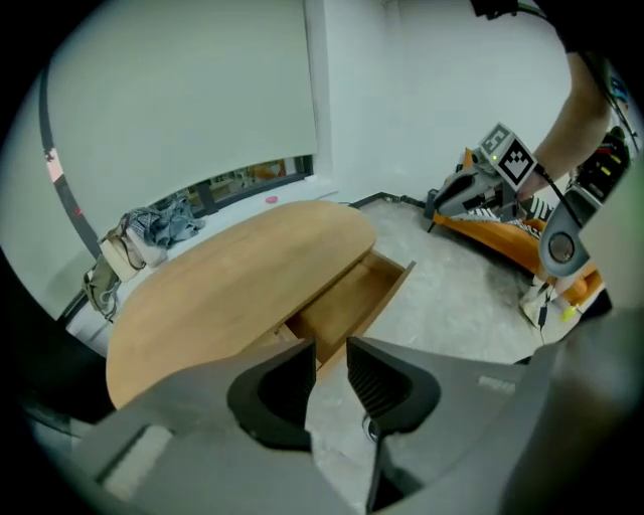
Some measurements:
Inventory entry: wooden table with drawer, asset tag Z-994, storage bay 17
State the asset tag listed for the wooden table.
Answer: The asset tag listed is Z-994.
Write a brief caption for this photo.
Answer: Gripper facing a wooden table with an open drawer
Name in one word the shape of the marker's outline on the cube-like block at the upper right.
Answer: Square
Please compare the spot at pixel (x=416, y=161) and the spot at pixel (x=292, y=222) and say which is nearer to the camera. Answer in JSON.
Answer: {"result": "spot at pixel (x=292, y=222)"}
Quick one: depth of the spot at pixel (x=450, y=232) in mm? Answer in JSON.
Answer: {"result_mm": 1204}
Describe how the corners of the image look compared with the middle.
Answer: The corners are dark, while the middle is brightly lit.
Give me the difference in range between the spot at pixel (x=266, y=157) and the drawer near (x=346, y=302), the first being farther. Answer in mm. Answer in JSON.
Answer: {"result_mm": 476}
